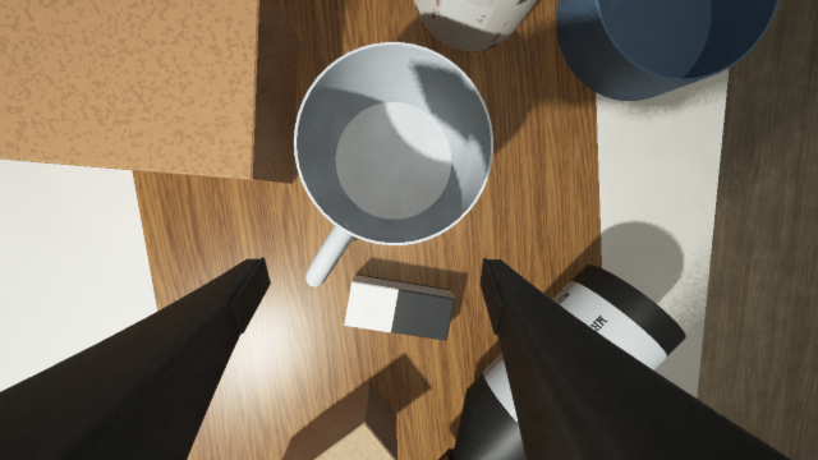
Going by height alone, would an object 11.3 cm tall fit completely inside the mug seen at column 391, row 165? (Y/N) N
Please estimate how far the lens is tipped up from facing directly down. ~7°
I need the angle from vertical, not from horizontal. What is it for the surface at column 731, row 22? ~1°
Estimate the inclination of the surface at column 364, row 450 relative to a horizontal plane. ~0°
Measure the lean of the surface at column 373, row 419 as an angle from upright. ~0°
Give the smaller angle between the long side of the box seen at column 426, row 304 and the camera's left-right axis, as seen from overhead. ~10°
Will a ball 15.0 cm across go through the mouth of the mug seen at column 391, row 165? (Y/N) N
